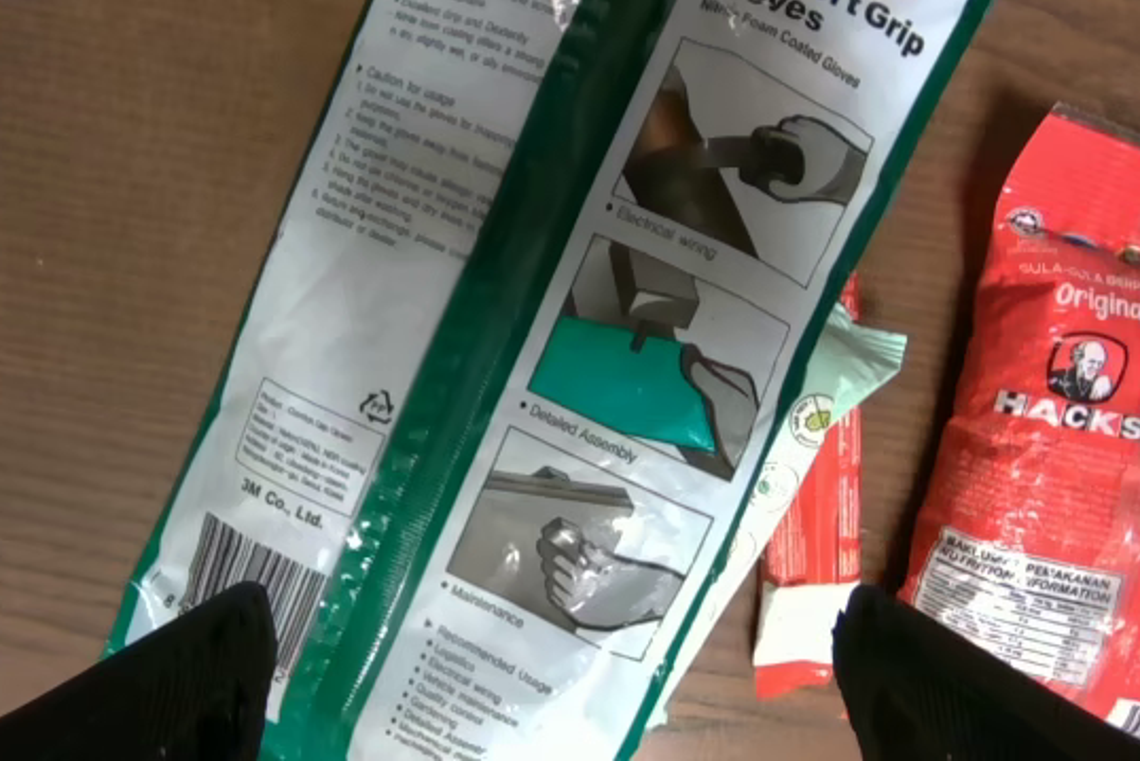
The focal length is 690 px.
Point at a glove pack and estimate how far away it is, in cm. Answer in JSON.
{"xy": [651, 361], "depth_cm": 14.9}
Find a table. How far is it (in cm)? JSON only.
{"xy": [39, 251], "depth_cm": 17.5}
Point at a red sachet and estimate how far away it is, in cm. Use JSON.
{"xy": [812, 571], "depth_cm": 18.7}
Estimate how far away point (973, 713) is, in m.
0.067
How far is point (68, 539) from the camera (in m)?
0.184
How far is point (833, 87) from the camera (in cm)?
15.0
